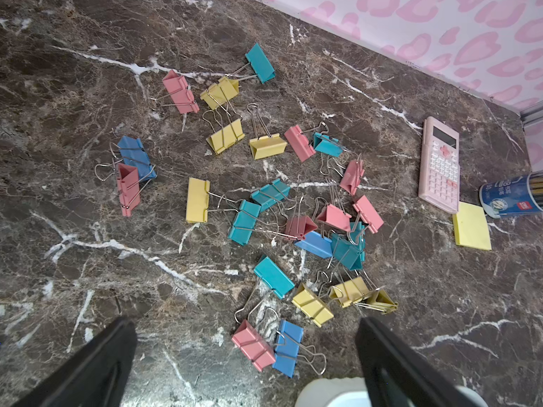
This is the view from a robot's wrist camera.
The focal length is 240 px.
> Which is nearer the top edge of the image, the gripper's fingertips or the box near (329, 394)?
The gripper's fingertips.
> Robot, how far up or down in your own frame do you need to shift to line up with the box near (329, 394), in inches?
9.3 inches down.
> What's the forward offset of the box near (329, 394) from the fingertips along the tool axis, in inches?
3.5 inches.
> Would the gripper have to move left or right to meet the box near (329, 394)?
Right.
